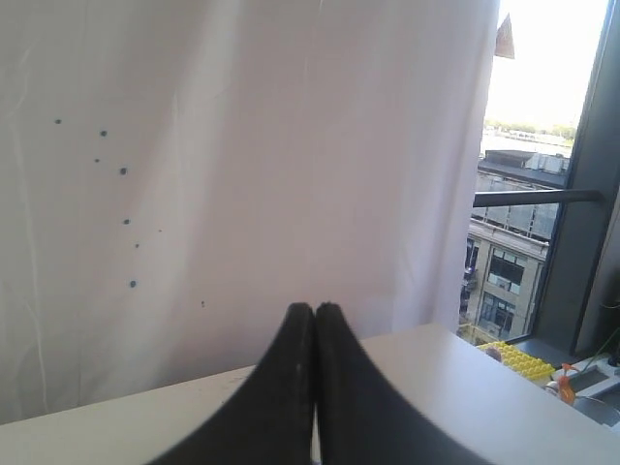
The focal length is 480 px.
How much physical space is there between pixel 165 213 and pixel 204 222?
0.209 feet

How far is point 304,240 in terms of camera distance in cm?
85.8

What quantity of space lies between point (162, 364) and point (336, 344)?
77.0 cm

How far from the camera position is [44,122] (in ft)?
1.993

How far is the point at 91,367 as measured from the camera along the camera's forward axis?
729 mm

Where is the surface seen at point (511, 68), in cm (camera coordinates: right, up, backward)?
(96.9, 67.9, -228.9)

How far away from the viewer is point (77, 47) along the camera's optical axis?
604mm

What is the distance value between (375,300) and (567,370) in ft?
4.704

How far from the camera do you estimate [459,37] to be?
0.904 meters

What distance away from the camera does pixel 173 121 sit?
68.7 cm

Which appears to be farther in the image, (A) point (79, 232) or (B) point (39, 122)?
(A) point (79, 232)

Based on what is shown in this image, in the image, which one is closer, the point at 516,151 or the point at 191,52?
the point at 191,52

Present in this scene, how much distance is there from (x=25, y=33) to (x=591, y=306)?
2563 millimetres

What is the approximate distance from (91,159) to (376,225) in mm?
520

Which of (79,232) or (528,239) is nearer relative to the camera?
(79,232)

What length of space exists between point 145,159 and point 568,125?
218.9cm

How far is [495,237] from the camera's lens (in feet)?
9.148

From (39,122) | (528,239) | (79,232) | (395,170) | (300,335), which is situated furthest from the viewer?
(528,239)

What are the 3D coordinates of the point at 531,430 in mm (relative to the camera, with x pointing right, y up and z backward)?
(333, -328, -721)

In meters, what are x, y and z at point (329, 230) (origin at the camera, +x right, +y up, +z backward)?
(0.040, -0.035, -0.879)

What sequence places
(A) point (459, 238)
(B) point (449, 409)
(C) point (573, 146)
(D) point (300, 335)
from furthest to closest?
1. (C) point (573, 146)
2. (A) point (459, 238)
3. (B) point (449, 409)
4. (D) point (300, 335)

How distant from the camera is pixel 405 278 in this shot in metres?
1.016

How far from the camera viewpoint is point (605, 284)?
2357 mm
